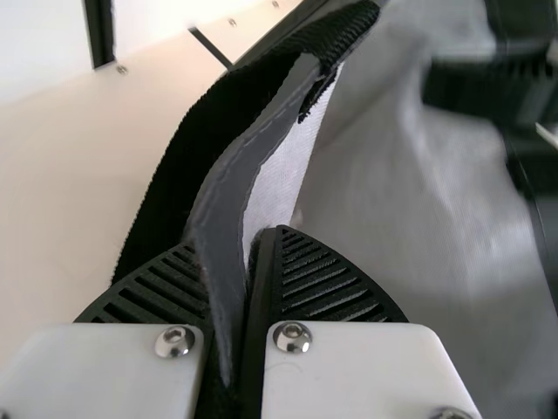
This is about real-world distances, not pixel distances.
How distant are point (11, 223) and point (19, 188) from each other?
0.143ft

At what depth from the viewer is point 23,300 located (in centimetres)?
37.1

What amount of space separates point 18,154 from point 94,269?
17.6cm

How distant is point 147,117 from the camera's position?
508mm

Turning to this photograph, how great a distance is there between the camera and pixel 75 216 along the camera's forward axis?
422 mm

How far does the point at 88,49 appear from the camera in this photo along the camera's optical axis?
0.471 m

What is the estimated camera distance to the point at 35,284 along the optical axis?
1.249ft

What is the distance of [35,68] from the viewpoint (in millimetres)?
429

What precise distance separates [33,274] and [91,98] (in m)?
0.254

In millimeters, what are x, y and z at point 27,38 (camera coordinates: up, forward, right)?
(194, 395, -295)

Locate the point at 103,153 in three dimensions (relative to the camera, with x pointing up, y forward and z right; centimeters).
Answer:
(7.0, 46.3, -24.1)

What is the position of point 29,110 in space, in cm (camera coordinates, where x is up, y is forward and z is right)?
(12.4, 44.6, -33.1)

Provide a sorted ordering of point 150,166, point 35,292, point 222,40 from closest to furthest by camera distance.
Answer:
point 35,292 < point 150,166 < point 222,40

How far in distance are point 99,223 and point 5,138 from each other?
0.158 m

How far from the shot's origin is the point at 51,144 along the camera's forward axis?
440 mm

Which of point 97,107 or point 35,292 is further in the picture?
point 97,107

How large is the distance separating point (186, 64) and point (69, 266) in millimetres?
366

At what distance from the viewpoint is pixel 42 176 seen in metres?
0.423

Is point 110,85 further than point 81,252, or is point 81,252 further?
point 110,85

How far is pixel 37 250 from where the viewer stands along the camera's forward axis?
1.289 ft

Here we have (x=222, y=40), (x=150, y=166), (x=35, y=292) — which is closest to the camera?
(x=35, y=292)

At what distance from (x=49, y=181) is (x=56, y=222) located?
5.6cm

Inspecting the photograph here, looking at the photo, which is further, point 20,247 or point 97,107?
point 97,107
